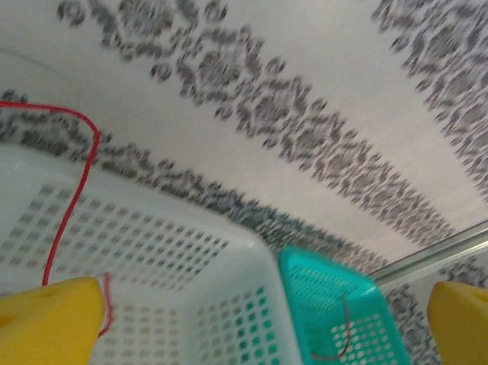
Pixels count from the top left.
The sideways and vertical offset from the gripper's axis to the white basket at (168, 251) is 0.085 m to the left and 0.114 m down.
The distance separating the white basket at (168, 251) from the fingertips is 0.215 m.
